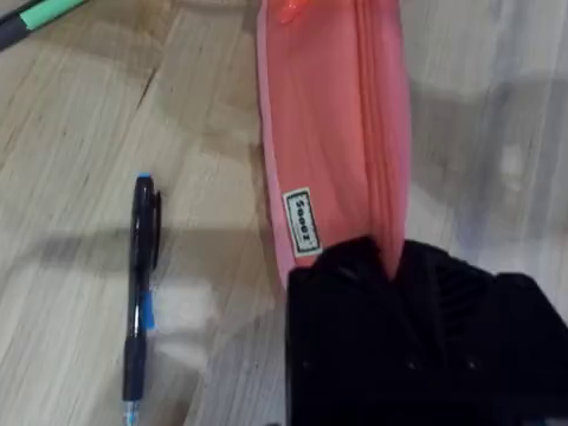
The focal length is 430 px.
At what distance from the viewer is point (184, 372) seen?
0.251 meters

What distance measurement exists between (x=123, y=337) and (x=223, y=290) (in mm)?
63

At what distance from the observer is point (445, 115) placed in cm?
31.8

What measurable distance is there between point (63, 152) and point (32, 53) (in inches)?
2.59

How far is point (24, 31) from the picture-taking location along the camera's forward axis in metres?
0.261

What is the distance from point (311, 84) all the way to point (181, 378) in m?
0.180

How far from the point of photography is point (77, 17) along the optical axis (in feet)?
0.901

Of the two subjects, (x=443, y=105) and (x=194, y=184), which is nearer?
(x=194, y=184)

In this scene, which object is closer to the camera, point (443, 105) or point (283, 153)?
point (283, 153)

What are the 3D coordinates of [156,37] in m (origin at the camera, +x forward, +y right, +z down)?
(0.283, -0.083, -0.115)

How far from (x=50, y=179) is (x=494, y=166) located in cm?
30.0

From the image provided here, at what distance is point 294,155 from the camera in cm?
22.4

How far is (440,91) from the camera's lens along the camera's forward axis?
1.053ft

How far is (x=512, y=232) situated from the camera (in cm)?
31.3

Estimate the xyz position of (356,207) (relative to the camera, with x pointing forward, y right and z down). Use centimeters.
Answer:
(19.9, 3.3, -0.2)

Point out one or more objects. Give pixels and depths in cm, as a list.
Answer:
- black pen (141,290): 24.7 cm

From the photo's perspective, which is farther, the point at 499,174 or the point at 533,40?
the point at 533,40

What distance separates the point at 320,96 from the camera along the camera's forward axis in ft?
0.692
